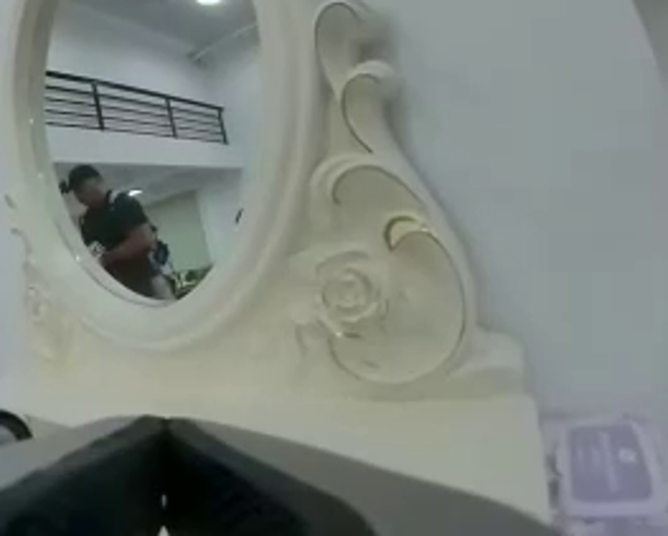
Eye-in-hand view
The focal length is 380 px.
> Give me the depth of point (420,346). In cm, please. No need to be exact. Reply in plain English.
The depth of point (420,346) is 32 cm.
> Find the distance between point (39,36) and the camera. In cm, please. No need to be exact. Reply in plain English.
Seen from the camera, point (39,36) lies at a depth of 42 cm.
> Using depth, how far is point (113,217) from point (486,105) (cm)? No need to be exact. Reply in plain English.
Point (113,217) and point (486,105) are 45 cm apart.
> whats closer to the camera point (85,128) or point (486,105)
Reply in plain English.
For point (85,128) versus point (486,105), closer to the camera is point (486,105).
